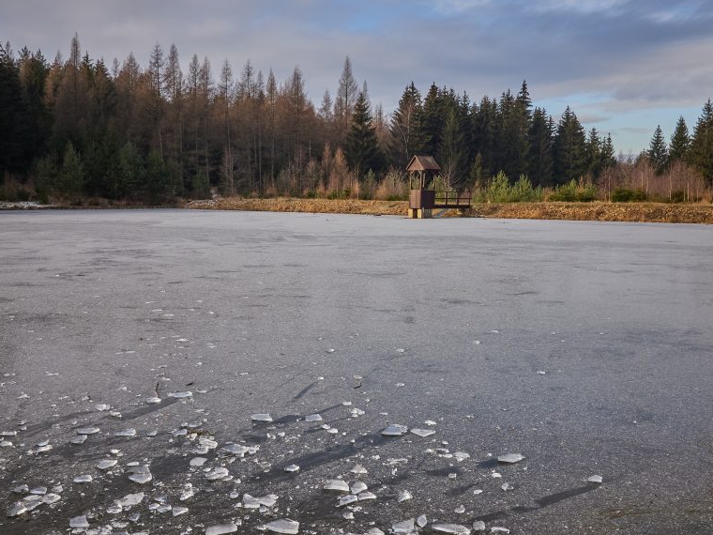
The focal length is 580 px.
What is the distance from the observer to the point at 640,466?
7.60 ft

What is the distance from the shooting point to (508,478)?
2.22m

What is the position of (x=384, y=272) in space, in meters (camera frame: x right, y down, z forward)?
(0.38, 0.07, 7.88)

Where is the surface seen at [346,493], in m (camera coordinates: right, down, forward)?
(-0.03, 0.82, 2.12)

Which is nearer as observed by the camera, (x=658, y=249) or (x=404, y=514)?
(x=404, y=514)

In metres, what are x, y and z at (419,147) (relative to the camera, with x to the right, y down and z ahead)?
(6.79, -12.75, 62.32)

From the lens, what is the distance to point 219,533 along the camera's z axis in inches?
73.2

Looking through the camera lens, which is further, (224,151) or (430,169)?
(224,151)

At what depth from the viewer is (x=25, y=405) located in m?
2.94

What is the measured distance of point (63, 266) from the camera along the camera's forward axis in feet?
26.4

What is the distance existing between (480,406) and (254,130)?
58303 mm

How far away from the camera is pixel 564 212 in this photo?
81.3ft

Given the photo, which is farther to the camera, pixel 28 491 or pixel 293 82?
pixel 293 82

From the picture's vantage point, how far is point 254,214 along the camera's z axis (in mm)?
29390

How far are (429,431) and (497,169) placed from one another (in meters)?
68.9

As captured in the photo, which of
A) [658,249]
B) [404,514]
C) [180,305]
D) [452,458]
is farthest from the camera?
[658,249]

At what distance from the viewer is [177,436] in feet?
8.49

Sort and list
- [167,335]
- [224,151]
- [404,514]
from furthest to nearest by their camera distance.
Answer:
[224,151]
[167,335]
[404,514]

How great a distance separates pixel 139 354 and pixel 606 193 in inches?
1010

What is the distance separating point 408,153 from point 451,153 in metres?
4.64

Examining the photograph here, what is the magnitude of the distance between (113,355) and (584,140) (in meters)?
77.8

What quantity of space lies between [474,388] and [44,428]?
216 centimetres

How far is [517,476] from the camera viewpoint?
7.34ft
